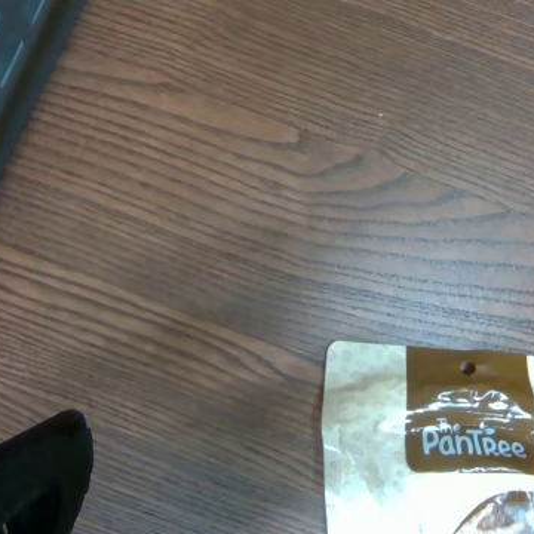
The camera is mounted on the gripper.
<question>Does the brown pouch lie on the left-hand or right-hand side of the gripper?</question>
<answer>right</answer>
